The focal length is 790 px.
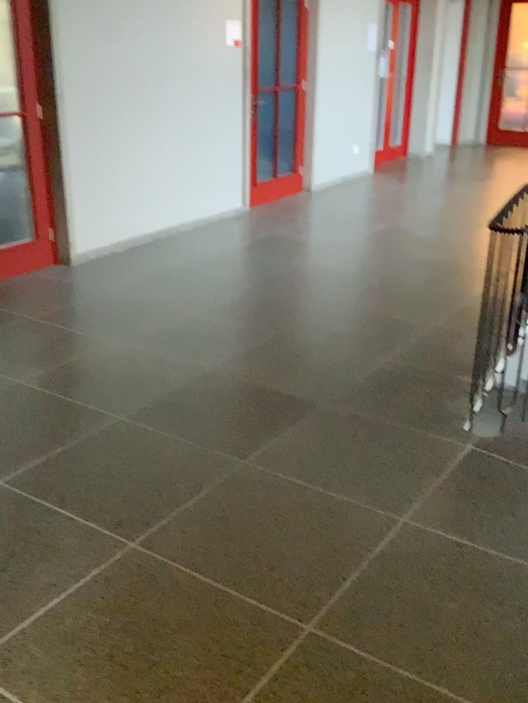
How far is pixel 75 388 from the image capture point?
3.81 m

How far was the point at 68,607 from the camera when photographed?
236cm

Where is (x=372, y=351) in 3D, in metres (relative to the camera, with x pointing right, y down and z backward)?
(0.59, 0.00, -4.31)

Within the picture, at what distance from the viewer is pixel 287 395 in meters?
3.78

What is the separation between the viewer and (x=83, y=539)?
2.69 metres

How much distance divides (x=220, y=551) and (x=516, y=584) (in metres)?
0.95

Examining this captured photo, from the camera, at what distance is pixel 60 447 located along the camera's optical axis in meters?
3.27

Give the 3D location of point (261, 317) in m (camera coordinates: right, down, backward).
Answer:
(-0.02, -0.20, -4.78)

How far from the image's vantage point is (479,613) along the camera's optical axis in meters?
2.40

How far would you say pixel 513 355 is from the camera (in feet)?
11.5

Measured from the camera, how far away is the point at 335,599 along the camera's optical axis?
2.43 meters

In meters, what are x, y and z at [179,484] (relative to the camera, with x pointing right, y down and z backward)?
(-0.33, 0.52, -3.05)

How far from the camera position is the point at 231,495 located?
2982 millimetres

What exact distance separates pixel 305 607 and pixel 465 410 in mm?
1564

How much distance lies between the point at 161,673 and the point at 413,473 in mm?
1395

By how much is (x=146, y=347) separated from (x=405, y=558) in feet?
6.97
